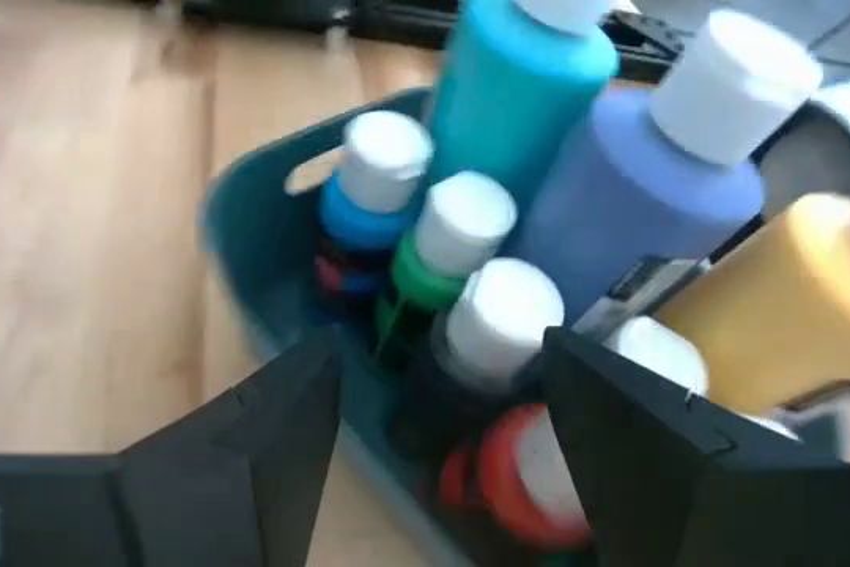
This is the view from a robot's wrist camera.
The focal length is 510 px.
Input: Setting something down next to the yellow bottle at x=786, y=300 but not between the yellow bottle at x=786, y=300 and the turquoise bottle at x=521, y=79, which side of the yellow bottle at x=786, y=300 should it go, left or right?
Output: right
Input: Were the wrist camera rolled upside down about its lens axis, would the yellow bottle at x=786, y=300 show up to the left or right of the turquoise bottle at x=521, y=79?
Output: left
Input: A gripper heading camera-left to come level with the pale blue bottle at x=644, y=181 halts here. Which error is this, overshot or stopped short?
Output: overshot
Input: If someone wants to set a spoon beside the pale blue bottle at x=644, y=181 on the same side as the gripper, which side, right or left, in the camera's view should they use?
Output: left
